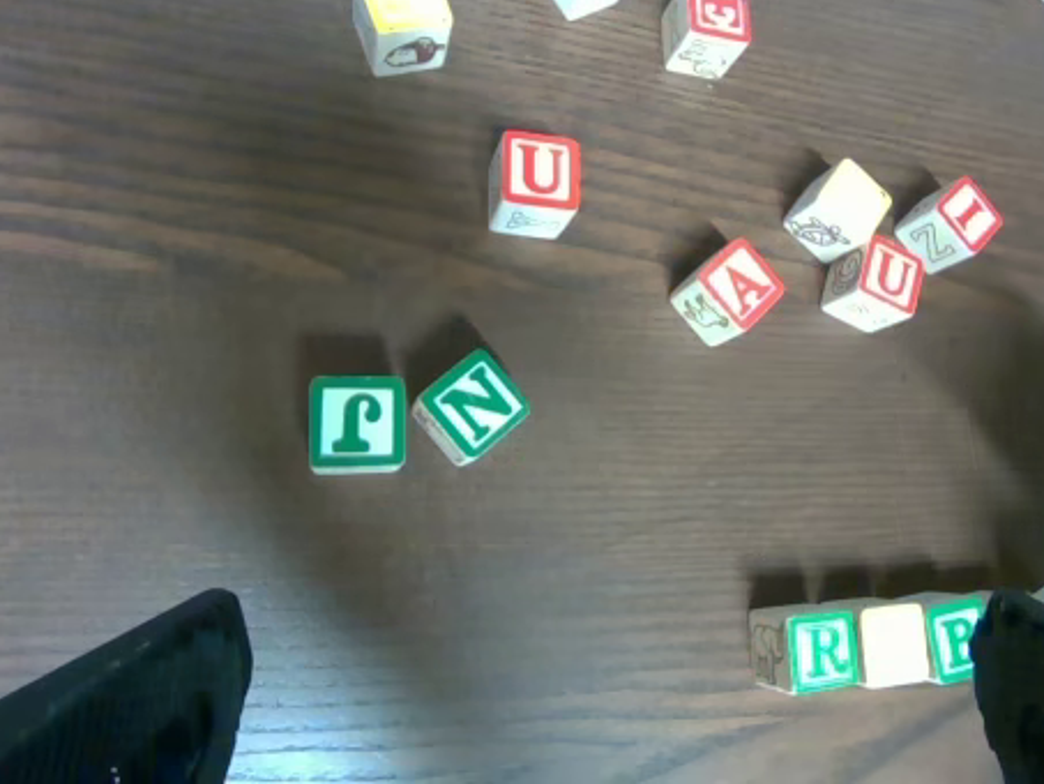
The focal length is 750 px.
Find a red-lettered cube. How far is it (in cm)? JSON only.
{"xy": [535, 176], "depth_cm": 28.6}
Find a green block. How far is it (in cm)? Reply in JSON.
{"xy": [356, 404], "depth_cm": 24.9}
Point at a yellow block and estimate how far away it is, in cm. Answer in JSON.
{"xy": [411, 14], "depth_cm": 28.3}
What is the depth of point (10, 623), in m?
0.231
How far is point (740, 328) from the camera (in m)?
0.306
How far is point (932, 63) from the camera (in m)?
0.411
